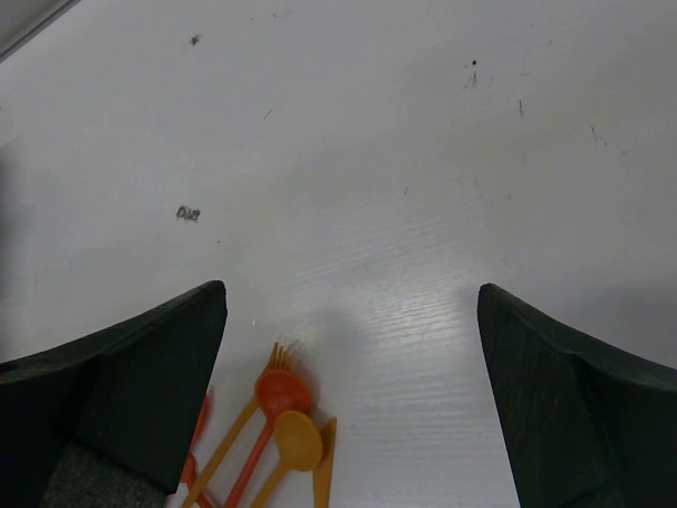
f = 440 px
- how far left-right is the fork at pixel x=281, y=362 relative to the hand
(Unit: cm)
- It's 5.6 centimeters left.
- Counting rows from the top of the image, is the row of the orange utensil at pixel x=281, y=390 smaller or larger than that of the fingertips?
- The row number is larger for the orange utensil at pixel x=281, y=390.
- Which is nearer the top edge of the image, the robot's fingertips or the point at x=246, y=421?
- The robot's fingertips are closer to the top edge than the point at x=246, y=421.
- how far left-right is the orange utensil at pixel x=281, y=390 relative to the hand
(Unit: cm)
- It's 5.3 centimeters left.
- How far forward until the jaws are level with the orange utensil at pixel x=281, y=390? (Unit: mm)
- Close to 31 millimeters.
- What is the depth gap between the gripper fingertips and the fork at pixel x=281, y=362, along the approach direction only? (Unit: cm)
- Still 5.2 centimeters.
